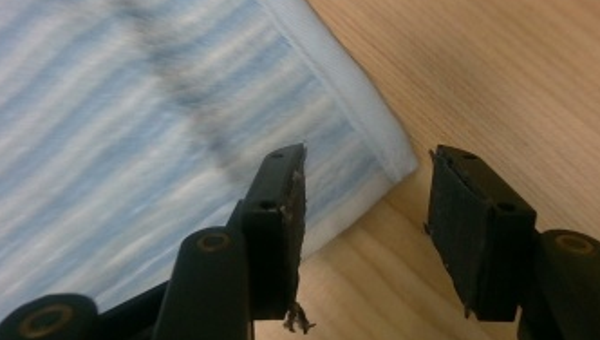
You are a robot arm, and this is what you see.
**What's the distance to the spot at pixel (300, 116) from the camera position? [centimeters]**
It's roughly 14.1 cm from the lens.

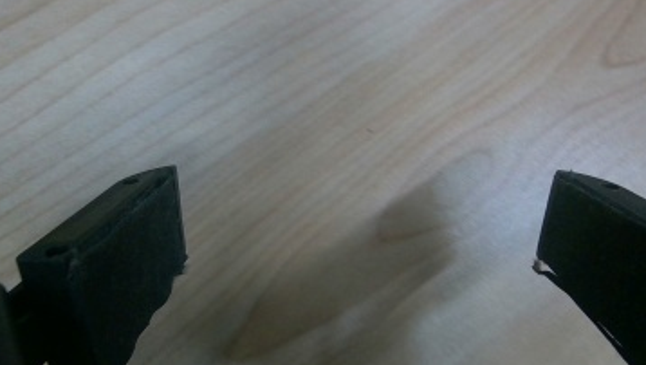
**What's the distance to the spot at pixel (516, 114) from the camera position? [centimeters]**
It's roughly 12.9 cm from the lens.

